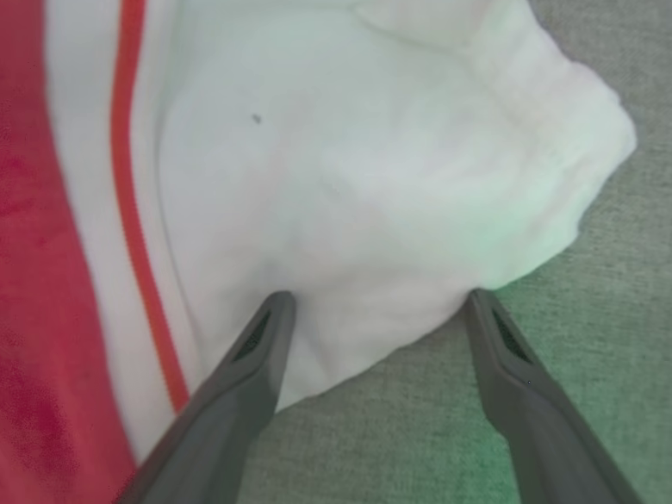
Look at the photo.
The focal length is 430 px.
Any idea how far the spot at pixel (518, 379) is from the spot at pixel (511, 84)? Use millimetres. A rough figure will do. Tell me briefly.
67 millimeters

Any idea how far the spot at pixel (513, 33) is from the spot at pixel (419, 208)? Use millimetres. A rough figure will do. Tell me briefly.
49 millimeters

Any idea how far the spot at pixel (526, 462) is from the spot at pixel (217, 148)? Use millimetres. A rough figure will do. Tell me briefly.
87 millimeters

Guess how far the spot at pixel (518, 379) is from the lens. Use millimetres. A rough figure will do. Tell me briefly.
74 millimeters, roughly.

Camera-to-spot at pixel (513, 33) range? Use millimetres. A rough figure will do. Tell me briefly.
Its depth is about 96 millimeters.

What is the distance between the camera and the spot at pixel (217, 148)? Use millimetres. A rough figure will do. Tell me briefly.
98 millimeters or so.

